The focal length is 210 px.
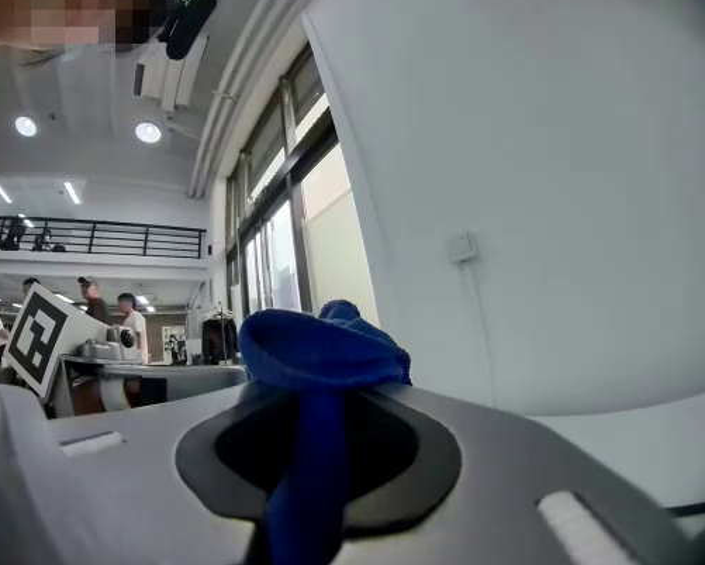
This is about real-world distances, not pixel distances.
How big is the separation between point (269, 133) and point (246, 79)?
106.5 cm

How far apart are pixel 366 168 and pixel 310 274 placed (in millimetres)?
1074

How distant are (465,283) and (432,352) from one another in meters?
0.26

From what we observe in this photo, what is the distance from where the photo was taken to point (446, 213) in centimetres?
67.7

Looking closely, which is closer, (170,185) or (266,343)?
(266,343)

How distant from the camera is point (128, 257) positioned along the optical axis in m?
2.80

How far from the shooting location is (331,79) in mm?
1055

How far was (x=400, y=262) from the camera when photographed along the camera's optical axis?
0.81 meters

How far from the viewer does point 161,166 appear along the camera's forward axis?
3.24 m

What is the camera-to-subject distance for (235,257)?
10.512 ft

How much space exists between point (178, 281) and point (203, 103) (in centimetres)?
361.7

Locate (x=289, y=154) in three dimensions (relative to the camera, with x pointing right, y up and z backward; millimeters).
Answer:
(-649, 1366, -1963)

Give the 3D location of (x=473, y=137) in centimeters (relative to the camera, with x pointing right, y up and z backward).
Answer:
(41.9, 46.9, -58.3)

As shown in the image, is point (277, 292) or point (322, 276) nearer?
point (322, 276)

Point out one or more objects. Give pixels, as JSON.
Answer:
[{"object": "cloth", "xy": [320, 352]}]

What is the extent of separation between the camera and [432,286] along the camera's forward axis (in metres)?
0.72

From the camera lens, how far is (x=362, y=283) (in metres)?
1.39

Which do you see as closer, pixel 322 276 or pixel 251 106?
pixel 322 276
